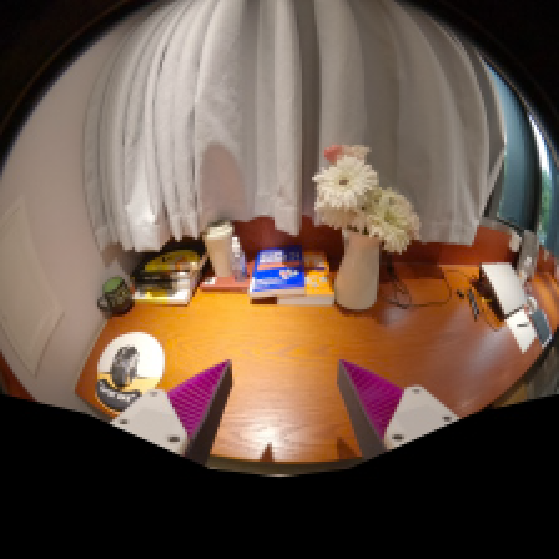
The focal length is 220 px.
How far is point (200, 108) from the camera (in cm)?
33.2
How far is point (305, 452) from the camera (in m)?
0.284
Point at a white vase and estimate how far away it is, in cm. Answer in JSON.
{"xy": [355, 285], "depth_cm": 52.0}
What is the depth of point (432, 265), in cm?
70.9
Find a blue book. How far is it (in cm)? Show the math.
Position in the image: (278, 273)
Endpoints: (254, 273), (303, 269)
Apparent size = √((303 − 254)² + (273 − 269)²) = 49 px
Physical size ≈ 14.1 cm
Distance from the camera = focal length × physical size / apparent size = 220 × 14.1 / 49 = 63.3 cm
